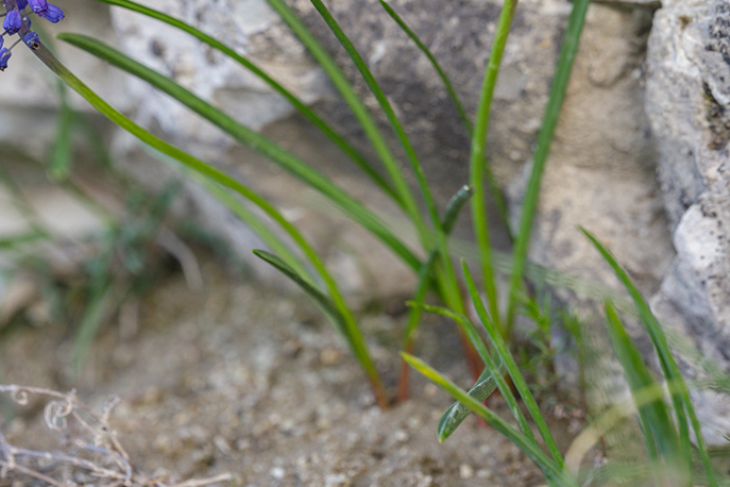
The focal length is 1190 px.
Q1. What's the camera's distance to the curved green leaf seen at x=251, y=140? Use millimetres.
A1. 329 mm.

Q2. Which would the camera see as farther away: the green flower stem seen at x=486, y=114 or the spot at x=283, y=401?
A2. The spot at x=283, y=401.

Q3. Based on this photo, what's the distance between the green grass blade seen at x=559, y=87 and the spot at x=597, y=368? Use millimetres.
A3. 81 mm.

Q4. What's the camera's distance to the green grass blade seen at x=559, y=87? Use millimetres.
A4. 324 mm.

Q5. How far does the curved green leaf seen at x=251, y=140 sit from the green flower stem seen at x=486, y=114? Use millimetres.
A5. 64 mm.

Q6. does the camera sit more than 640 mm from the spot at x=541, y=305
A6. No.

